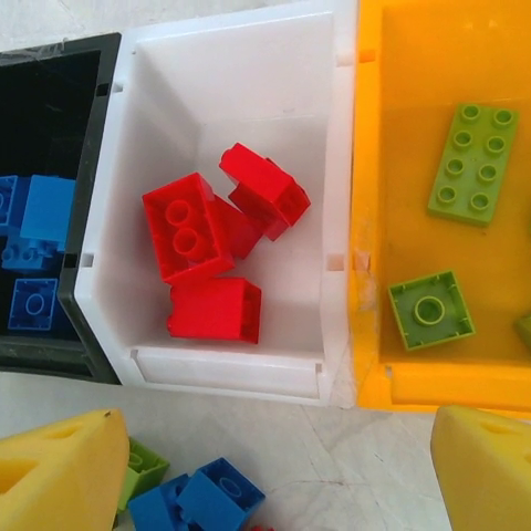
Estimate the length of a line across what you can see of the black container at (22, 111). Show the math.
Real size ≈ 18.2 cm
Opposite edges: (19, 371), (21, 49)
Size in the image = √((21 - 19)² + (371 - 49)²) = 322 px
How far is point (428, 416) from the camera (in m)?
0.214
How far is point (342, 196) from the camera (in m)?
0.170
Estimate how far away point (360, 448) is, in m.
0.219
